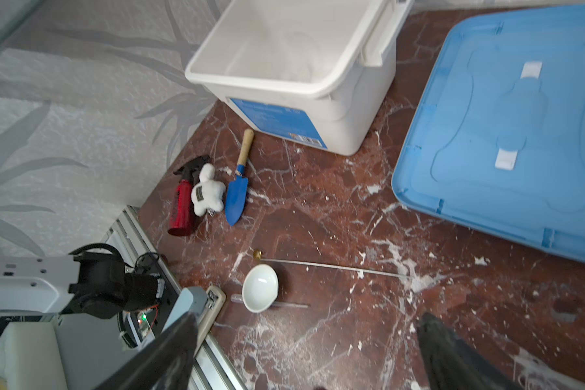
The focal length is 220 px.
Hauling the blue lid over to the blue trowel, which side of the blue lid is the leading side, right or left?
a) right b) left
b)
Does moving the blue lid a short way to the right in the image take it farther from the white plush?
a) yes b) no
a)
Seen from the wrist camera, if a straight sideways move brings the gripper against the blue trowel, which side of the blue trowel, right or left, gets touched?
a) left b) right
b)
